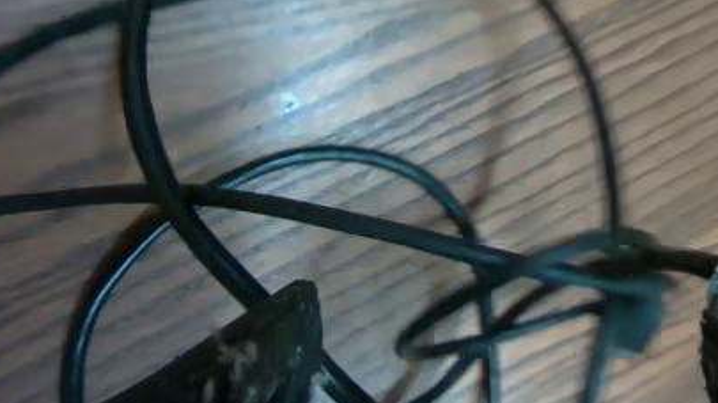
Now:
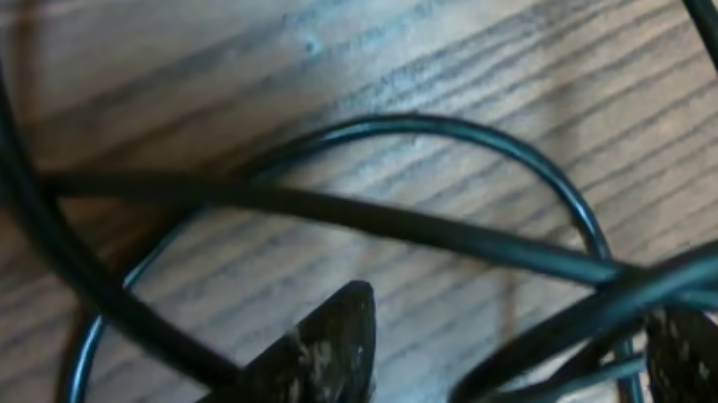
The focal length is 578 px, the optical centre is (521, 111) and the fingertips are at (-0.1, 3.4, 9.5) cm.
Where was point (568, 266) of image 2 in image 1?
[466, 253]
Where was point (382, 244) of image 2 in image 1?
[335, 252]
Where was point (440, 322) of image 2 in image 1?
[381, 312]
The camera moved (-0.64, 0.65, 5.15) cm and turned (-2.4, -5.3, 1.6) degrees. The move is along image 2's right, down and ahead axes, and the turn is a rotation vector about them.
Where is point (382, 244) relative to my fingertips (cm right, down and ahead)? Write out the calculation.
In image 1: (335, 252)
Lens distortion: small
With the camera's turn undone = (335, 252) rotated by (2.4, 5.3, -1.6) degrees = (397, 228)
Shift in y = 228 − 244 = -16 px
Pixels from centre = 228 − 111 = 117 px
Depth = (focal length × move down − pixels from centre × move ahead) / shift = (578 × 0.65 − 117 × 5.15) / (-16) = (375.7 − 602.55) / (-16) = -226.85 / (-16) = 14.2 cm
Right of the camera = (x − centre x) × depth / focal length = (382 − 521) × 14.2 / 578 = -3.4 cm
Down from the camera = (y − centre y) × depth / focal length = (244 − 111) × 14.2 / 578 = 3.3 cm
Offset = (right, down, depth) − fingertips = (-3.4, 3.3, 14.2) − (-0.1, 3.4, 9.5) = (-3.3, -0.1, 4.7) cm
Between the fingers? no
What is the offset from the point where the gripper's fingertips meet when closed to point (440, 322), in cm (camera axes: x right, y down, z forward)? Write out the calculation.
In image 1: (381, 312)
Lens distortion: small
With the camera's turn undone = (381, 312) rotated by (2.4, 5.3, -1.6) degrees = (443, 285)
Shift in y = 285 − 322 = -37 px
Pixels from centre = 285 − 111 = 174 px
Depth = (focal length × move down − pixels from centre × move ahead) / shift = (578 × 0.65 − 174 × 5.15) / (-37) = (375.7 − 896.1) / (-37) = -520.4 / (-37) = 14.1 cm
Right of the camera = (x − centre x) × depth / focal length = (440 − 521) × 14.1 / 578 = -2.0 cm
Down from the camera = (y − centre y) × depth / focal length = (322 − 111) × 14.1 / 578 = 5.1 cm
Offset = (right, down, depth) − fingertips = (-2.0, 5.1, 14.1) − (-0.1, 3.4, 9.5) = (-1.9, 1.7, 4.6) cm
Between the fingers? no
